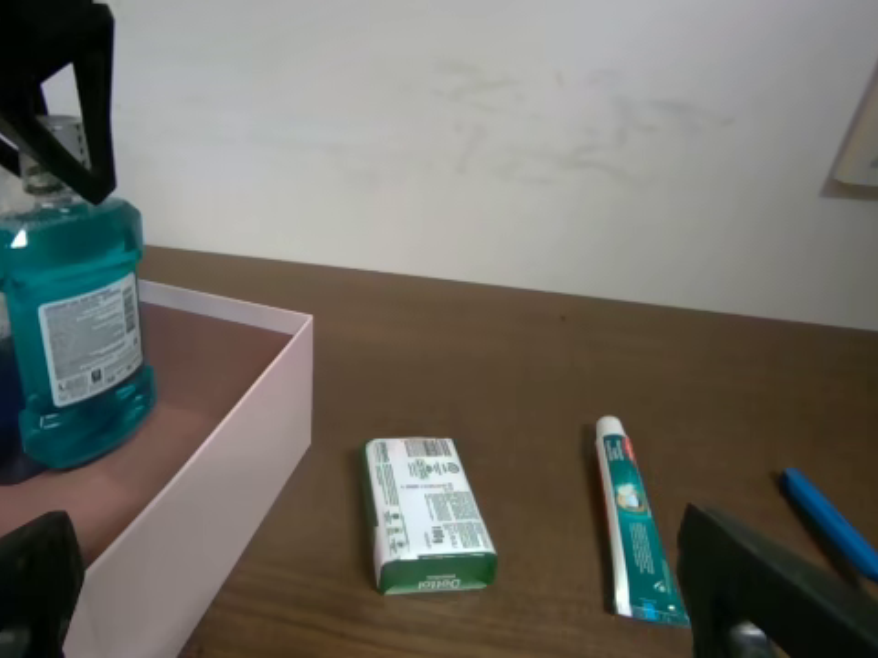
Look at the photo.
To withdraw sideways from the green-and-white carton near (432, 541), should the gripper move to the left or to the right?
left
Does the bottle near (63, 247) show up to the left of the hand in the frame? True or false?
True
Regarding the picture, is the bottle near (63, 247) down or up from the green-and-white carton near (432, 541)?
up
